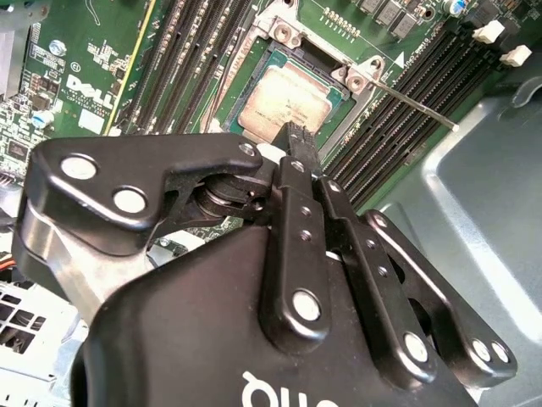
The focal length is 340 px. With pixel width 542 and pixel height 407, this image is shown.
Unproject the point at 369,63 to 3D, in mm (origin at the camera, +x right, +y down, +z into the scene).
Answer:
(54, -75, 180)

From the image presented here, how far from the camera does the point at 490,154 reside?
17.7 cm

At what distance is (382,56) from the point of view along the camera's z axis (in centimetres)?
17.9

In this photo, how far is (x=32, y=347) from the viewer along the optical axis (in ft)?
0.741

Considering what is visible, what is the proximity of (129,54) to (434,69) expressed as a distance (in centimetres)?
16.7

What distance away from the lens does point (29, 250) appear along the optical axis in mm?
76

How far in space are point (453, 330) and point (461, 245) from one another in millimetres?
80

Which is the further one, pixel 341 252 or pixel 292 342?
pixel 341 252

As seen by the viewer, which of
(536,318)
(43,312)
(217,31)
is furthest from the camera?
(43,312)

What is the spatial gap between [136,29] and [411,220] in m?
0.186

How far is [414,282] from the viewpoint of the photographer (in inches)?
4.29

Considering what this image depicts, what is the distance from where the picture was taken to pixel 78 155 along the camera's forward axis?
0.073m

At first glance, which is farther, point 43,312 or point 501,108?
point 43,312

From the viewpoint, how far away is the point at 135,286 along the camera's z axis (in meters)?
0.062

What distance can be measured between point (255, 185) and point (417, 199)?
129mm

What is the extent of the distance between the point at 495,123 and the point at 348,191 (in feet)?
0.298

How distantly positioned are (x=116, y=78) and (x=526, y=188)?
0.712 feet

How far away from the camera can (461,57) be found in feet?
0.582

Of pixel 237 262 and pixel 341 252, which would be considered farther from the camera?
pixel 341 252

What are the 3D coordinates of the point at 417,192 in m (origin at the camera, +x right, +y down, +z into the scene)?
(0.091, -0.006, 0.206)

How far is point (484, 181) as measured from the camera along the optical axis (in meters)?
0.173

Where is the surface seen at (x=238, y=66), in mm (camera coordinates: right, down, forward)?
(-17, -74, 183)

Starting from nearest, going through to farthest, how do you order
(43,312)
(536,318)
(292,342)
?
1. (292,342)
2. (536,318)
3. (43,312)
